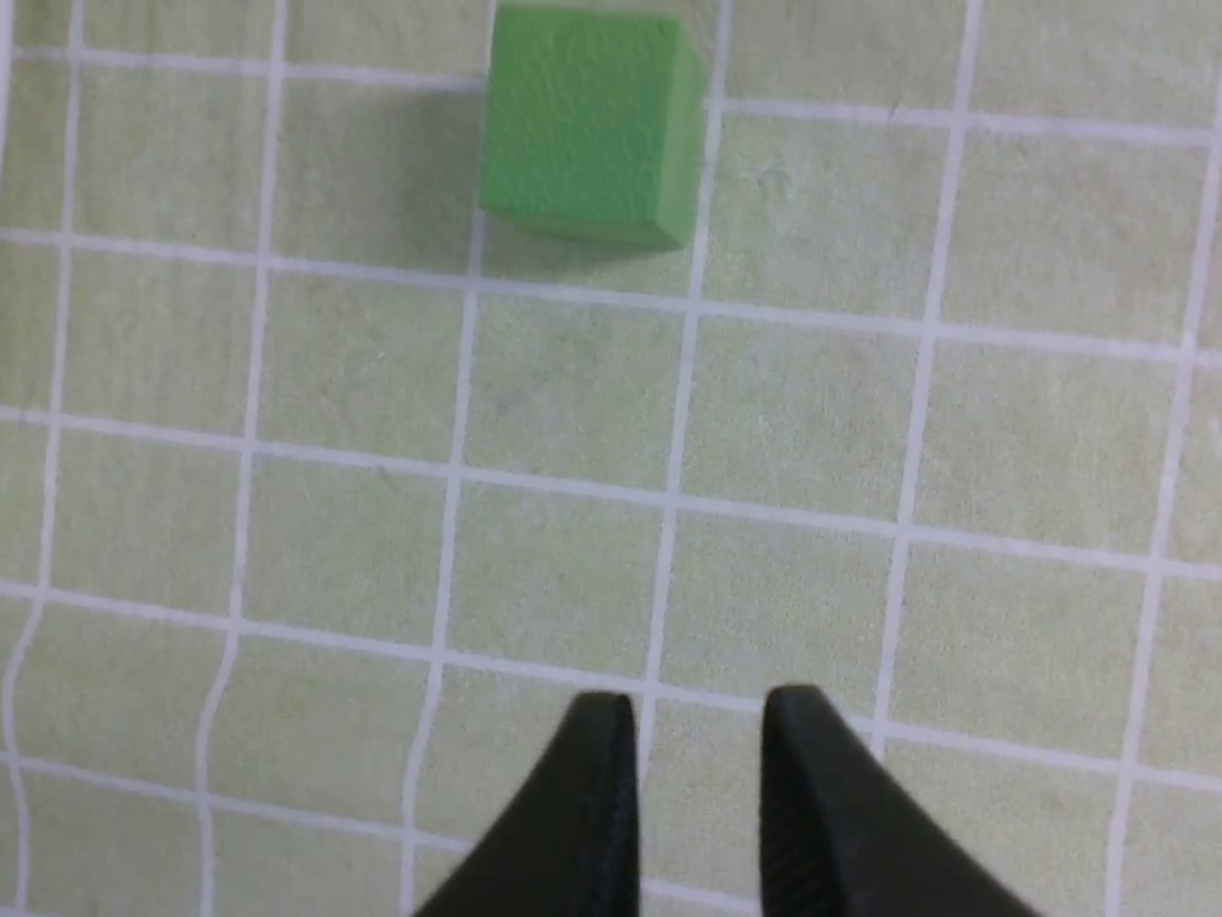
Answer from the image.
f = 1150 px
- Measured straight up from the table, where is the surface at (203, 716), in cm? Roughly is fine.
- Its height is 0 cm.
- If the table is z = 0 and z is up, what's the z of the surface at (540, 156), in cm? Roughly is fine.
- Its height is 4 cm.
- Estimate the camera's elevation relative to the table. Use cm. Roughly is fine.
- The camera is at 24 cm.
